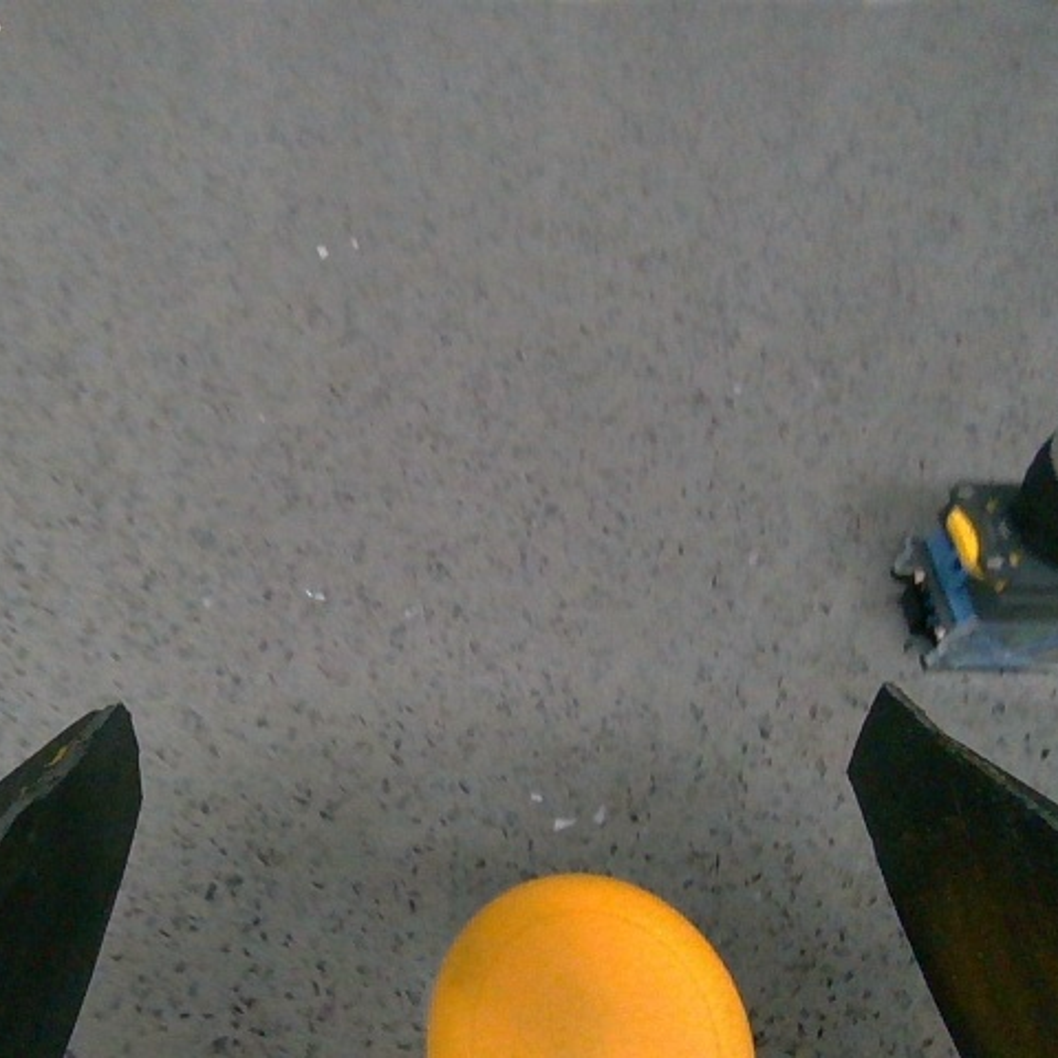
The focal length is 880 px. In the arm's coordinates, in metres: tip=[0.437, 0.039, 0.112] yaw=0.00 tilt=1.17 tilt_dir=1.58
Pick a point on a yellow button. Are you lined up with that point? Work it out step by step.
Yellow button: pixel (589, 970)
Spot straight below the gripper: (447, 929)
Error right in the picture ≈ 0.013 m
Error up in the picture ≈ -0.022 m
Picture right, in the arm's axes = (cos(yaw), sin(yaw)) = (cos(0.00), sin(0.00)) = (1.000, 0.000)
Picture up, in the arm's axes = (-sin(yaw), cos(yaw)) = (0.000, 1.000)
Move = error right × picture right + error up × picture up = 0.013 × (1.000, 0.000) + (-0.022) × (0.000, 1.000) = (0.013, -0.022) m
New position = tip + move = (0.437, 0.039) + (0.013, -0.022) = (0.450, 0.017) m
Length of the move = √(0.013² + (-0.022)²) = 0.026 m
Lined up (within 0.02 m)? 0.026 ≥ 0.02, so no
